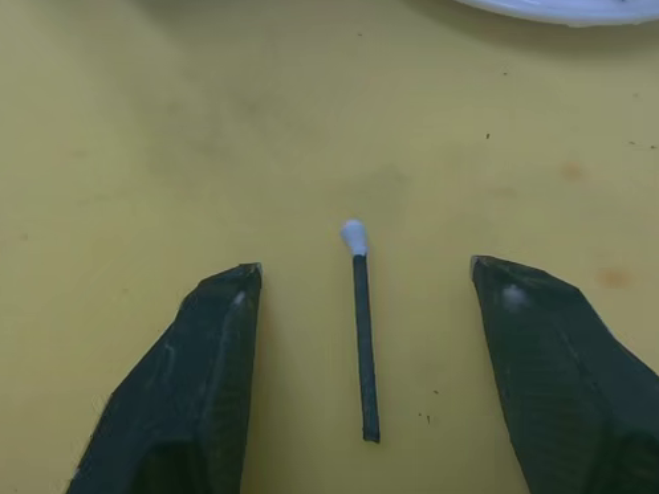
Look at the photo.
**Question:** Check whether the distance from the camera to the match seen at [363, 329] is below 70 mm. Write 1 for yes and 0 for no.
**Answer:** 0

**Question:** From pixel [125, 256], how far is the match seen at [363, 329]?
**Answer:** Looks like 53 mm.

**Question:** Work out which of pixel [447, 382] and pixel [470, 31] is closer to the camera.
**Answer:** It looks like pixel [447, 382] is nearer.

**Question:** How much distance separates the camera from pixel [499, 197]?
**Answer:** Approximately 120 mm.

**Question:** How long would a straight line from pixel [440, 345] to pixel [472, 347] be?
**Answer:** Best guess: 6 mm.

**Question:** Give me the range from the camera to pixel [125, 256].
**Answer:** Somewhere near 110 mm.

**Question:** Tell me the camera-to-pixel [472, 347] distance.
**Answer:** Around 99 mm.

